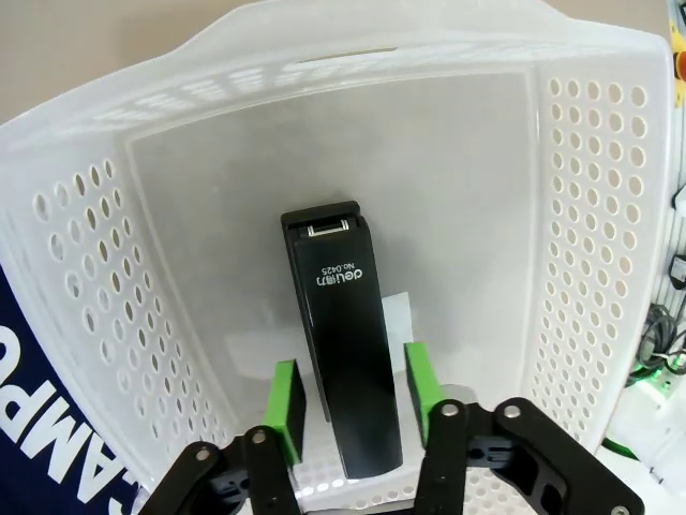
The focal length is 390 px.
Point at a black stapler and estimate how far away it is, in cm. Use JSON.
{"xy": [343, 344], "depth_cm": 15.0}
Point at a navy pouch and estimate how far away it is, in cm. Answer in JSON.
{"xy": [32, 429], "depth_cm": 13.1}
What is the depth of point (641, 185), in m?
0.117
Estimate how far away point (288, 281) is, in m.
0.179
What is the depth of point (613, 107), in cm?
11.8
